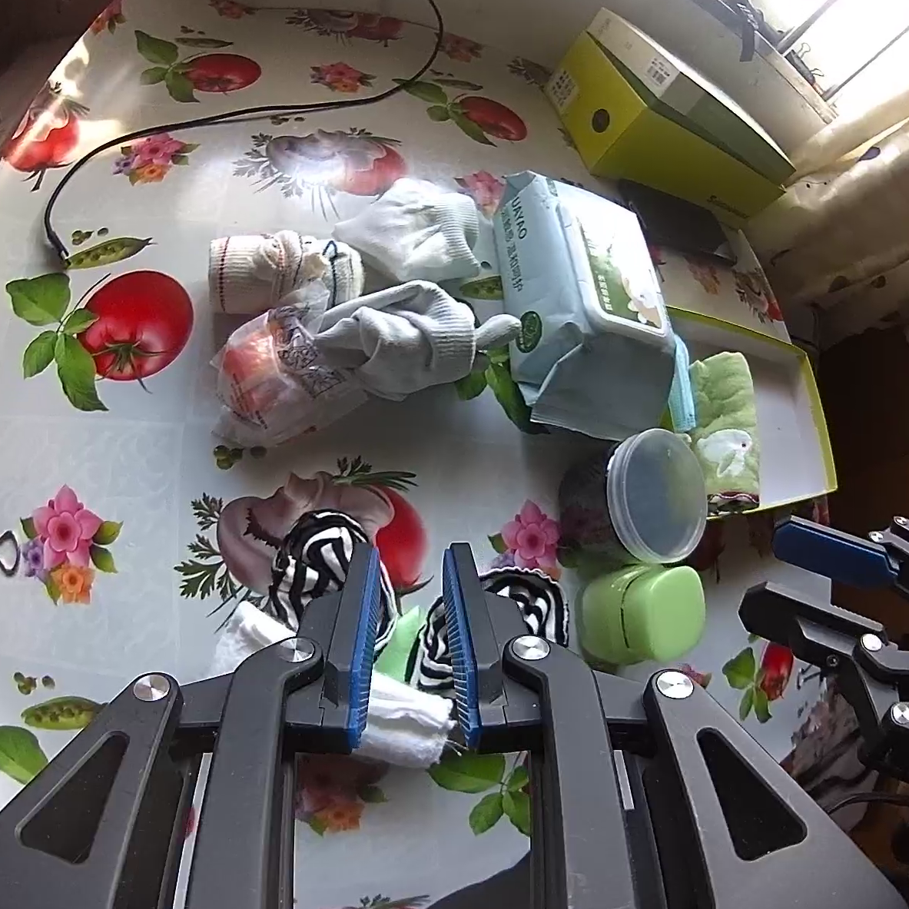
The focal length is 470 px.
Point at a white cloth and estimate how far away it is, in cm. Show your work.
Location: (407, 336)
Opposite edges: (400, 284), (435, 384)
Apparent size = √((435 - 400)² + (384 - 284)²) = 106 px
Actual size ≈ 5.0 cm
Depth = focal length × actual size / apparent size = 470 × 5.0 / 106 = 22.2 cm
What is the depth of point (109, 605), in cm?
18.2
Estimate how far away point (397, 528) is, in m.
0.233
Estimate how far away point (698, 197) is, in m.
0.401
